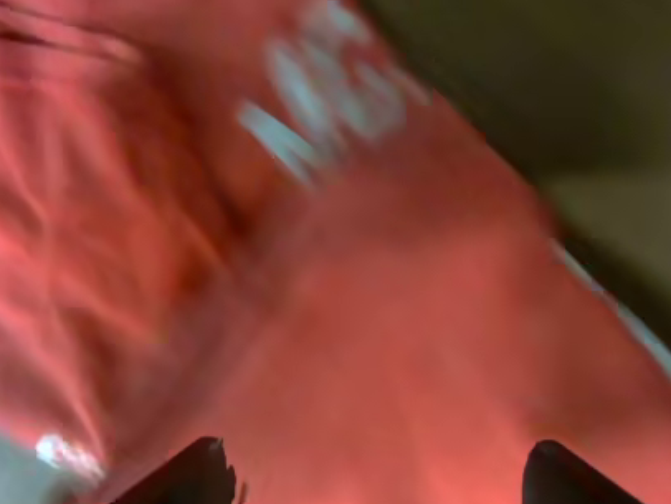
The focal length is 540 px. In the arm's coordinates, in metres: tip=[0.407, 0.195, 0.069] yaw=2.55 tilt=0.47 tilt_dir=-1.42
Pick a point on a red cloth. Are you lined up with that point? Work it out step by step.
Red cloth: pixel (146, 298)
Going straight down, the gripper lands at: (443, 378)
Offset right in the image ≈ -0.102 m
Offset up in the image ≈ 0.017 m
Image right, in the arm's axes = (cos(yaw), sin(yaw)) = (cos(2.55), sin(2.55)) = (-0.830, 0.558)
Image up, in the arm's axes = (-sin(yaw), cos(yaw)) = (-0.558, -0.830)
Move = offset right · image right + offset up · image up = -0.102 · (-0.830, 0.558) + 0.017 · (-0.558, -0.830) = (0.075, -0.071) m
New position = tip + move = (0.407, 0.195) + (0.075, -0.071) = (0.482, 0.124) m
Length of the move = √(0.075² + (-0.071)²) = 0.103 m
Lined up (within 0.02 m)? 0.103 ≥ 0.02, so no
